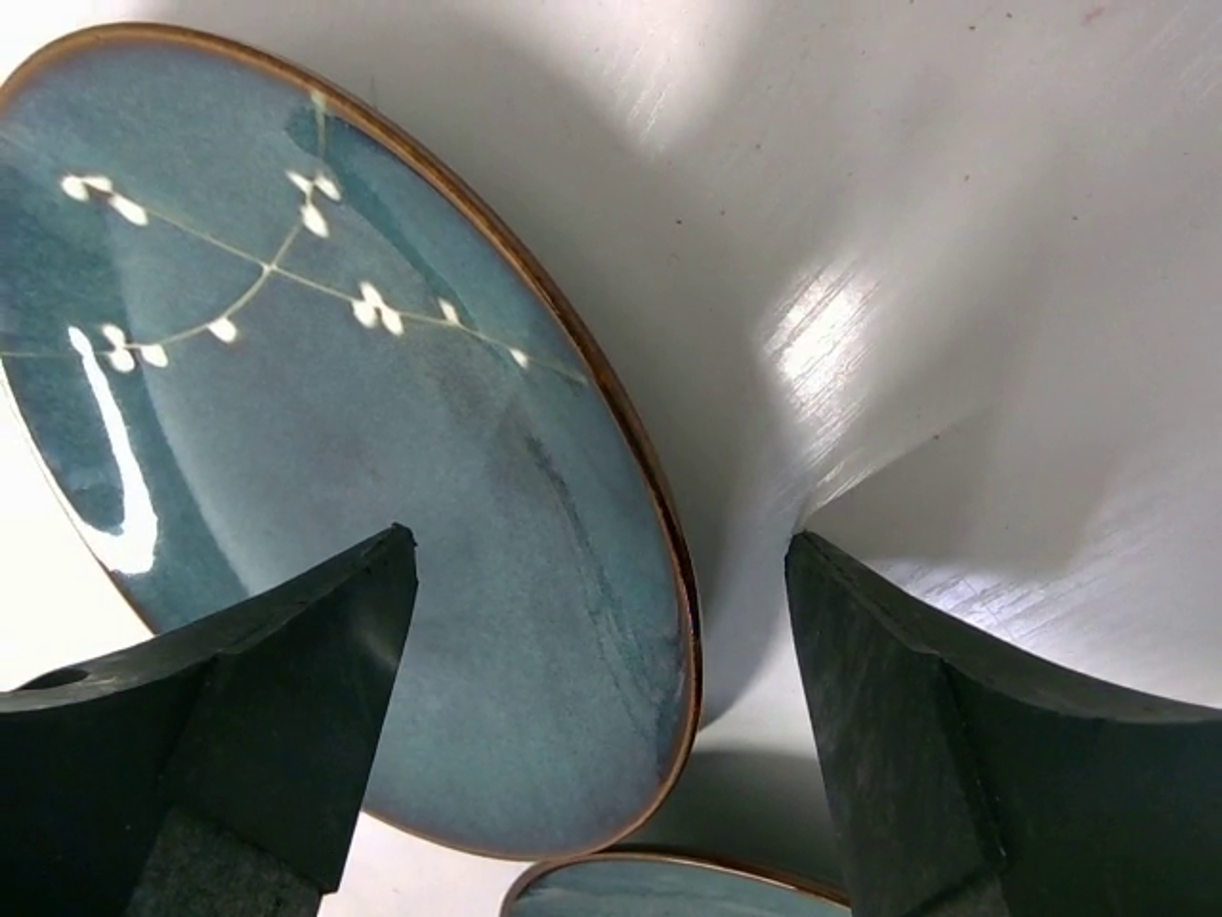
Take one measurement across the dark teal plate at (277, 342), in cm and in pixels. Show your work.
Actual size ≈ 19.9 cm
Edge pixels: (41, 51), (632, 825)
Size in pixels = √((632 − 41)² + (825 − 51)²) = 974 px
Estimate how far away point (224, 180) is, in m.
0.150
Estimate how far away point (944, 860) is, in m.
0.076
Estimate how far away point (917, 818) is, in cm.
8.3
